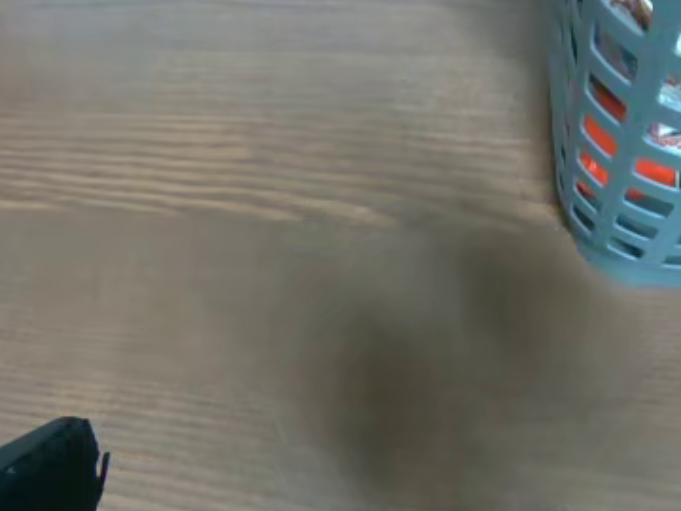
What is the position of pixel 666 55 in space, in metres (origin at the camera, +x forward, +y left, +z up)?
(0.177, -0.100, 0.061)

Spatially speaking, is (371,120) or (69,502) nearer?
(69,502)

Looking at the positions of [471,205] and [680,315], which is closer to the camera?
[680,315]

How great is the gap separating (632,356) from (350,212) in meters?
0.18

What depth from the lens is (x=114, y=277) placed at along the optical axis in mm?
379

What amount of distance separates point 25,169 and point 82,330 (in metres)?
0.14

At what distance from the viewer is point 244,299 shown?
14.12 inches

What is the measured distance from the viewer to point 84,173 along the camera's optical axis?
1.387 ft

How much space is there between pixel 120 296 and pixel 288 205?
111mm

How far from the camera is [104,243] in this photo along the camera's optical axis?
15.44 inches

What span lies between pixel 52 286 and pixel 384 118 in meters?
0.23

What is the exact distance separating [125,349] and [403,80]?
0.815ft

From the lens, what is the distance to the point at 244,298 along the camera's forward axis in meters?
0.36

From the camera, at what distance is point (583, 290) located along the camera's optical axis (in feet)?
1.09

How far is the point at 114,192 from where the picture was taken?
16.21 inches

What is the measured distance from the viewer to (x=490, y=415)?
1.007ft

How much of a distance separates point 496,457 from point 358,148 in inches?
8.19

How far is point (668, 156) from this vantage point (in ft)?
0.70

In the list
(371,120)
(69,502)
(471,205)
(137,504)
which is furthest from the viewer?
(371,120)

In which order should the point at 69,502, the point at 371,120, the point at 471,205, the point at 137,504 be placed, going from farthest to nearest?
the point at 371,120 > the point at 471,205 > the point at 137,504 > the point at 69,502

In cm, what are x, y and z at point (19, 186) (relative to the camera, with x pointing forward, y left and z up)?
(42.5, 21.0, 4.6)

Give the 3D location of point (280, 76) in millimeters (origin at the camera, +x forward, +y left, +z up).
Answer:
(442, 42, 128)

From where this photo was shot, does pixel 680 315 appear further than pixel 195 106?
No
